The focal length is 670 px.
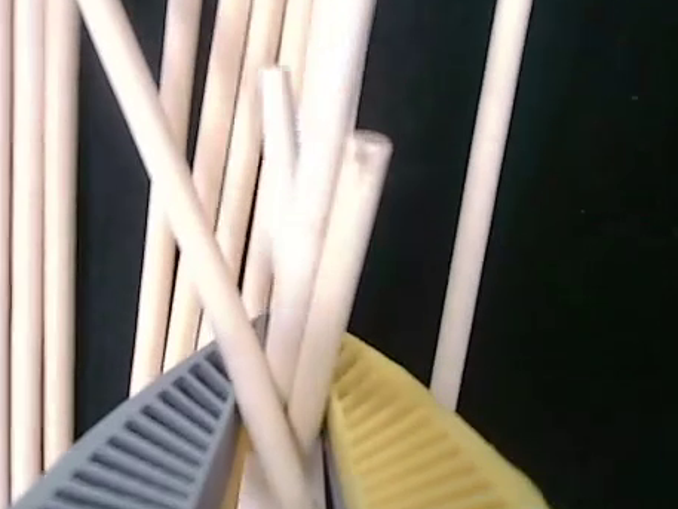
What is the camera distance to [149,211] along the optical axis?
0.428 ft

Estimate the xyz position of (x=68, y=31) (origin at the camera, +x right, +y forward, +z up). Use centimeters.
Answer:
(-4.7, 11.5, 3.9)

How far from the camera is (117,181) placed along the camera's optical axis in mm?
128

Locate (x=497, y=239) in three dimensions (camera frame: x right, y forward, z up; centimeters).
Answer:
(3.1, 13.2, 0.3)

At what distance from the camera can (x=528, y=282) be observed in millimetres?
134

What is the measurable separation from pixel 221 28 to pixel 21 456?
9.8cm

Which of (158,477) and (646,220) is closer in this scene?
(158,477)

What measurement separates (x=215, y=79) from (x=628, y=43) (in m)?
0.074

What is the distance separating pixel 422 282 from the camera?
13.5 cm

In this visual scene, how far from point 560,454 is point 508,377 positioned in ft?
0.069

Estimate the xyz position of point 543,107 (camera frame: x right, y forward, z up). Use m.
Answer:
(0.038, 0.125, 0.027)

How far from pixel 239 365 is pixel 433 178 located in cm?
5.1

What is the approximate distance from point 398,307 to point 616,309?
43 mm

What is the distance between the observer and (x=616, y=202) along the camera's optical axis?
13.0 centimetres

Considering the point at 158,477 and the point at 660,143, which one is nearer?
the point at 158,477

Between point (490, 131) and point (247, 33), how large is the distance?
1.90 inches

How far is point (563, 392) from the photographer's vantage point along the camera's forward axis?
141 mm

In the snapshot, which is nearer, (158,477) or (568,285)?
(158,477)

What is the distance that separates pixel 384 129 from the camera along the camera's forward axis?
0.126 metres

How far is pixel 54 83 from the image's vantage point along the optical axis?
0.392 feet

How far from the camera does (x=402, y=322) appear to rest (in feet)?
0.451
